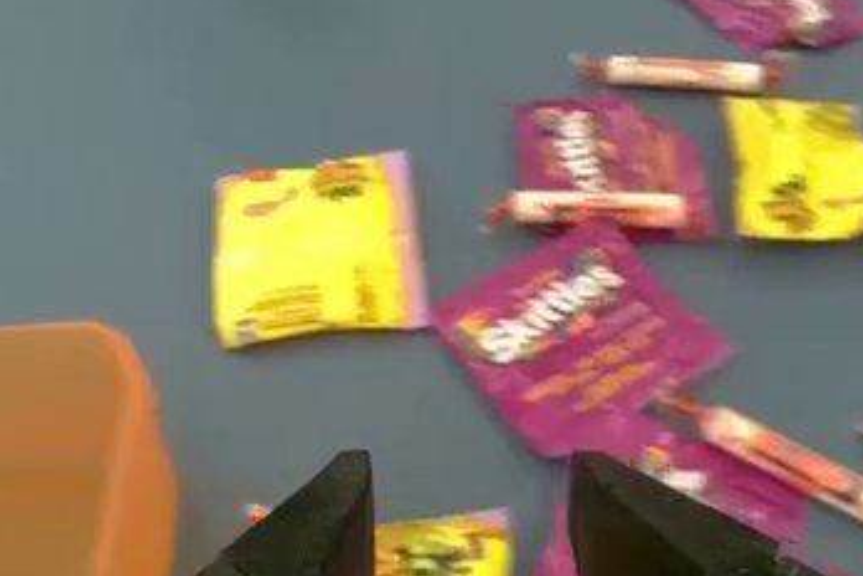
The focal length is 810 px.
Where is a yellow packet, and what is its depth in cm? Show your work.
Location: (318, 232)
Opposite edges: (215, 260), (417, 237)
Span in pixels = sqrt((417 - 215)^2 + (260 - 237)^2) = 203 px
Physical span: about 7.7 cm
Depth = focal length * physical span / span in pixels = 810 * 7.7 / 203 = 30.7 cm
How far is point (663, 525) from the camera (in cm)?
8.0
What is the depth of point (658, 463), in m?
0.26
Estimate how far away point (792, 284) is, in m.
0.29
